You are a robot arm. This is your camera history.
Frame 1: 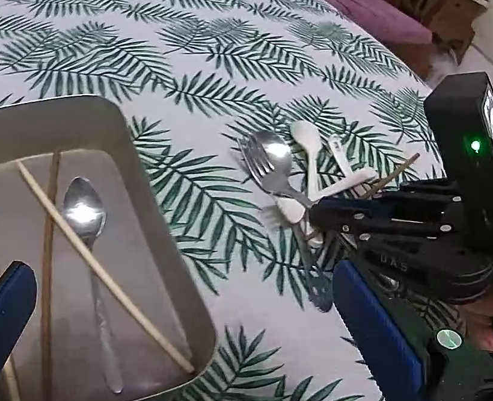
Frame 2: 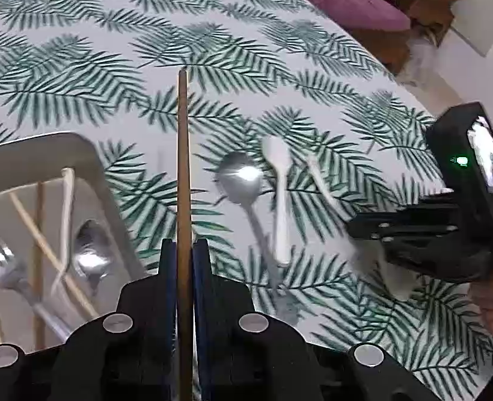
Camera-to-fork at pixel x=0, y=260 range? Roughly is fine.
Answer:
232 millimeters
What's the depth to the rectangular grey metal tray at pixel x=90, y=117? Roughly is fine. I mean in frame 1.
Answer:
257 millimeters
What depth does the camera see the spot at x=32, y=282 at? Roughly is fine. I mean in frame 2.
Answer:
233 millimeters
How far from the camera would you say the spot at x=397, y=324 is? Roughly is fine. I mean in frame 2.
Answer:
307 millimeters
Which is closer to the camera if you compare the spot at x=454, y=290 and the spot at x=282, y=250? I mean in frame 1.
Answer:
The spot at x=454, y=290
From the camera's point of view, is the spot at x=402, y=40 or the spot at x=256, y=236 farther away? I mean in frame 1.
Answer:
The spot at x=402, y=40
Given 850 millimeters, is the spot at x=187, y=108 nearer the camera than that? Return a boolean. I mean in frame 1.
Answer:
True
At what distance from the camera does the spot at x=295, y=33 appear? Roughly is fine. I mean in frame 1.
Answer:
542 millimeters
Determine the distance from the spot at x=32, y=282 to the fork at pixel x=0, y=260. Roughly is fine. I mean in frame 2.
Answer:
33 millimeters
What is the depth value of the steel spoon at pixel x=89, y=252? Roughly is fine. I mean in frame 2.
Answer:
259 millimeters
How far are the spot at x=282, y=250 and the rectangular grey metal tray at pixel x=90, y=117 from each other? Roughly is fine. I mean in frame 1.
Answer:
176 millimeters
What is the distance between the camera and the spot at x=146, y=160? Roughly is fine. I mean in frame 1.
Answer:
295 millimeters
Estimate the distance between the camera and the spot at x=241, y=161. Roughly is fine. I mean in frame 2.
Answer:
336 millimeters
